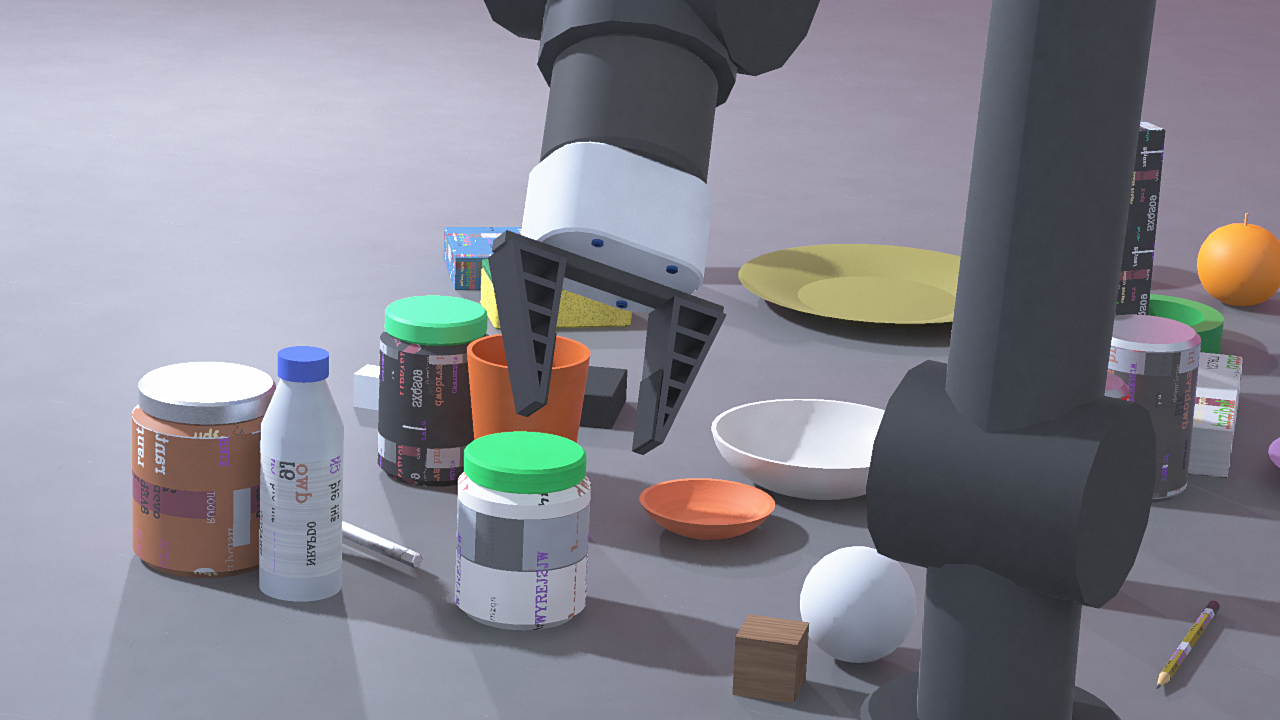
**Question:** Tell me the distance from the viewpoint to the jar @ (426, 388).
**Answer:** About 2.13 m

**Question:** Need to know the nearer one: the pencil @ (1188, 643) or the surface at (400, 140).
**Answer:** The pencil @ (1188, 643)

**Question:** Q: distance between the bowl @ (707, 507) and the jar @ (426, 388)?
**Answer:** About 0.20 m

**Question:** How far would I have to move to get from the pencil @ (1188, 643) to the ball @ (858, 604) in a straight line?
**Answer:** About 0.21 m

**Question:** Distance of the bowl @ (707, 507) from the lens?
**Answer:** About 2.13 m

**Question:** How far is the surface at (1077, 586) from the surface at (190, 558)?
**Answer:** About 0.58 m

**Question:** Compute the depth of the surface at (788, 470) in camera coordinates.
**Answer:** About 2.12 m

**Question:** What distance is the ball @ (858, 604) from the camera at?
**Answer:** About 1.87 m

